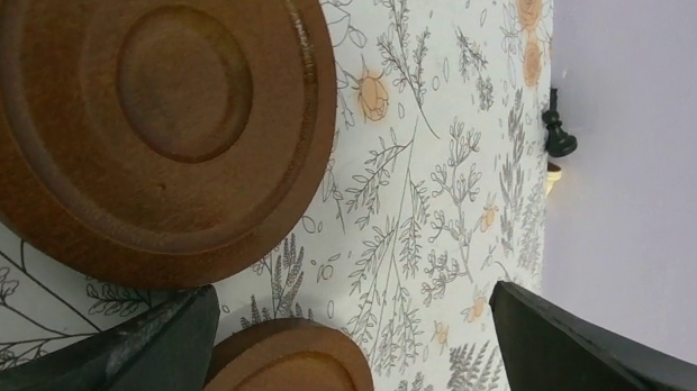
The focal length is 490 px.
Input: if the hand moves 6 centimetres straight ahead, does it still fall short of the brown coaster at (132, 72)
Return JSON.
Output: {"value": false}
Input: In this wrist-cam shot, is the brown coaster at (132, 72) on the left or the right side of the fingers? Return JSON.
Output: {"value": "left"}
